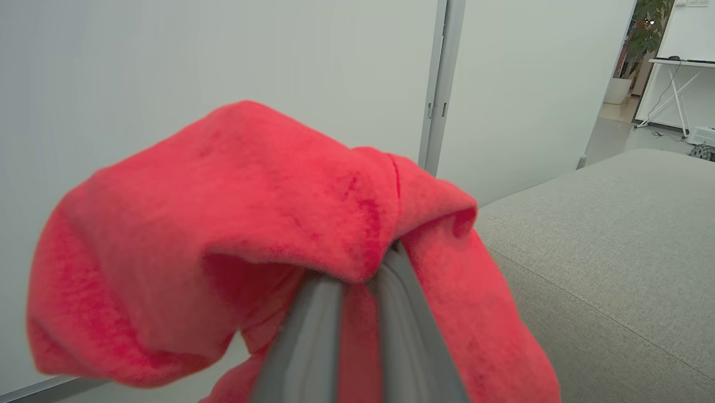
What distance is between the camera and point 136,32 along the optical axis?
370mm

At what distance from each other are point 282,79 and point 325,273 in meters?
0.502

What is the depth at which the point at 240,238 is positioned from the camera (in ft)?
0.230

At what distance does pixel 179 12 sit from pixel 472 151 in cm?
78.1

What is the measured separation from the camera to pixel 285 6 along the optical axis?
457mm

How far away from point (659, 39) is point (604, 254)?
13.761ft

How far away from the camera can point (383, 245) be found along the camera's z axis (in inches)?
3.12

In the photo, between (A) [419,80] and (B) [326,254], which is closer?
(B) [326,254]

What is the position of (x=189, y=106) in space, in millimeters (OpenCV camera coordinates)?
(-257, -146, 444)

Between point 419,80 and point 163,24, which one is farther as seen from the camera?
point 419,80

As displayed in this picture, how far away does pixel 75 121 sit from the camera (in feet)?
1.226

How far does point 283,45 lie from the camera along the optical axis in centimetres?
48.3

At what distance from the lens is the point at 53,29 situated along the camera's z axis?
1.057 ft

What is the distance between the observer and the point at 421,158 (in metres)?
0.786

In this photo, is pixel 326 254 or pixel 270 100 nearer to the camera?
pixel 326 254

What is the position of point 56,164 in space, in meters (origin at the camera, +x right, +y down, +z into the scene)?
(-0.412, -0.050, 0.381)

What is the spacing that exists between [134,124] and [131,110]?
0.067 ft
